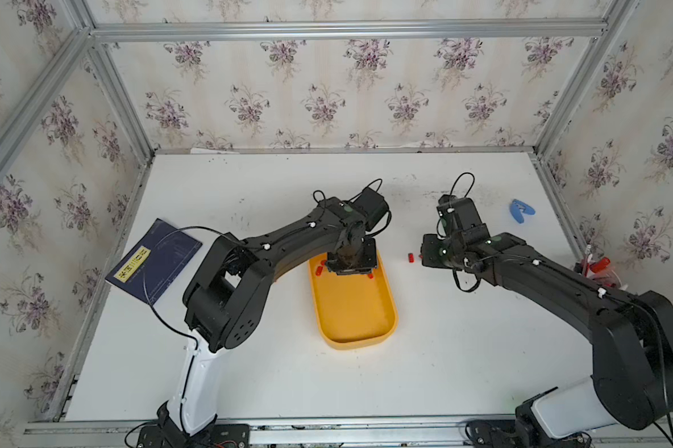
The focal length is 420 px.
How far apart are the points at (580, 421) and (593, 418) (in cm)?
3.4
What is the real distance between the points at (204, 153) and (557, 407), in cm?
105.5
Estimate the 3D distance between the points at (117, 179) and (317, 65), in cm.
61.8
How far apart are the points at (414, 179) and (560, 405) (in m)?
0.671
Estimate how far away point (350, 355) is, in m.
0.851
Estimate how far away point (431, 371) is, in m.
0.839
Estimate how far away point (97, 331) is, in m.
0.886
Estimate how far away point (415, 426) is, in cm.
78.0
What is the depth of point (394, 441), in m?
0.765
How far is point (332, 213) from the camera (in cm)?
67.7
